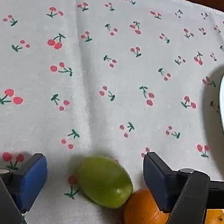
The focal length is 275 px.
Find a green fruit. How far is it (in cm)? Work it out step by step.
Pixel: (104, 181)
Edges: (81, 159), (125, 202)
Span in pixels = sqrt((125 - 81)**2 + (202 - 159)**2) = 62 px
Actual span ~ 3.7 cm
Depth = focal length * actual span / span in pixels = 275 * 3.7 / 62 = 16.4 cm
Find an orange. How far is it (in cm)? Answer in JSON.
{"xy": [142, 211], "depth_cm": 14.7}
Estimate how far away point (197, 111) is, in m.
0.238
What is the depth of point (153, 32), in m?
0.275
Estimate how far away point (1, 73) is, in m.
0.191
